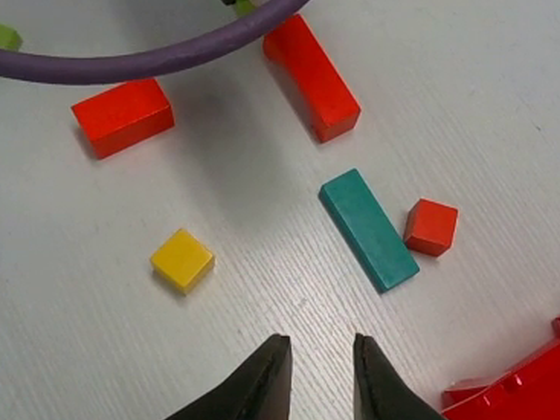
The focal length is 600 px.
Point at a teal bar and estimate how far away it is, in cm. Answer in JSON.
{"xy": [370, 229], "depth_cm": 36.0}
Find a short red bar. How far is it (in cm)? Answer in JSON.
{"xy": [121, 116], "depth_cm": 33.6}
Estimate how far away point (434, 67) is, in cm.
40.7
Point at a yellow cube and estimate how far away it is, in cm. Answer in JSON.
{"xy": [182, 257], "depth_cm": 32.6}
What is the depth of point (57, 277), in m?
0.33
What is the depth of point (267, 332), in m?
0.35
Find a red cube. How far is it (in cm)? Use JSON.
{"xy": [431, 228], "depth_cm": 35.5}
